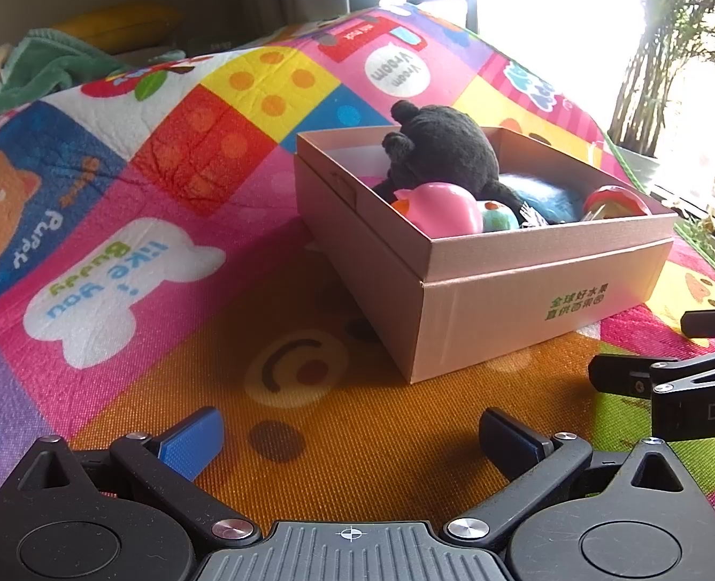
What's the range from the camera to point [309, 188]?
About 269 millimetres.

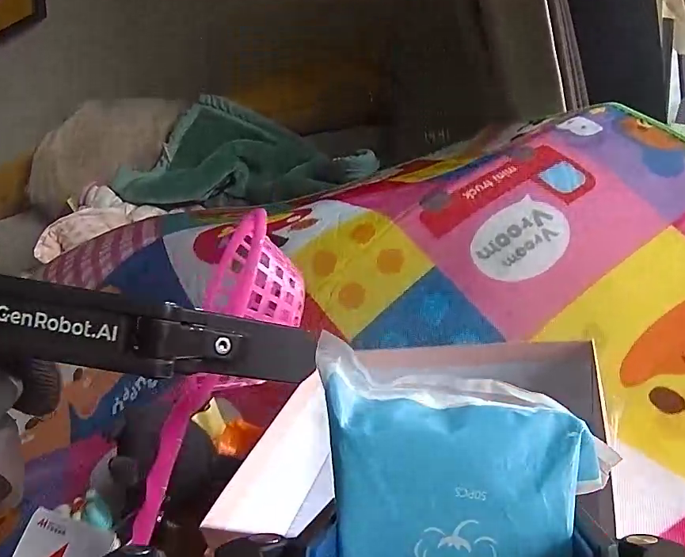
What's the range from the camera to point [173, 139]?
About 1111 millimetres.

